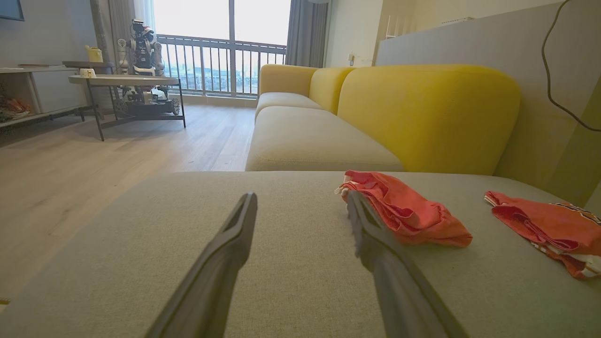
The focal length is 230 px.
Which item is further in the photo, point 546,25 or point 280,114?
point 280,114

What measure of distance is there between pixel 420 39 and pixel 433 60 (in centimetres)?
21.3

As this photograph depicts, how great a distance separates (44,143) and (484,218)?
2556mm

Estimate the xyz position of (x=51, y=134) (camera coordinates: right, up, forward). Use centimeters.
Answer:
(-208.1, 37.8, 181.0)

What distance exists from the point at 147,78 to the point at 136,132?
48.3 cm

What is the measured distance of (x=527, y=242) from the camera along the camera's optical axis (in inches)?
14.09

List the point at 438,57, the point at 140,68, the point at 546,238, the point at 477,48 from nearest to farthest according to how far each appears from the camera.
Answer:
the point at 546,238 → the point at 477,48 → the point at 438,57 → the point at 140,68

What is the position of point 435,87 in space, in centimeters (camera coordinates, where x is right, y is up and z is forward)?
(45.4, 31.1, 76.3)

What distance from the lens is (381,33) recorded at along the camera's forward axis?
181.5 cm

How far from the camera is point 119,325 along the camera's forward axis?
20.9 cm

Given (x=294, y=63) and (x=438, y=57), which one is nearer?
(x=438, y=57)

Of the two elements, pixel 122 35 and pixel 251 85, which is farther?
pixel 251 85

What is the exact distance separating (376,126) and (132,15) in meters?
3.879

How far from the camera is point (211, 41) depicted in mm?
3579

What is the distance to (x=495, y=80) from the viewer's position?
2.295ft

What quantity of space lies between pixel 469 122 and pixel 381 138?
0.378 metres

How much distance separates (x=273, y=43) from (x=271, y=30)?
0.658 ft

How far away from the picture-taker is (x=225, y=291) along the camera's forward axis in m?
0.071

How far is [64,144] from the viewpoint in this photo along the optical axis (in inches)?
64.01

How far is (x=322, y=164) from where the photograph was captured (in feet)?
2.496

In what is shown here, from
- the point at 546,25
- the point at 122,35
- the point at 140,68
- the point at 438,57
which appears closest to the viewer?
the point at 546,25

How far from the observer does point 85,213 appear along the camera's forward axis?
0.962m

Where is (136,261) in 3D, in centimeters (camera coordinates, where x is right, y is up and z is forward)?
(-20.1, -10.1, 27.5)
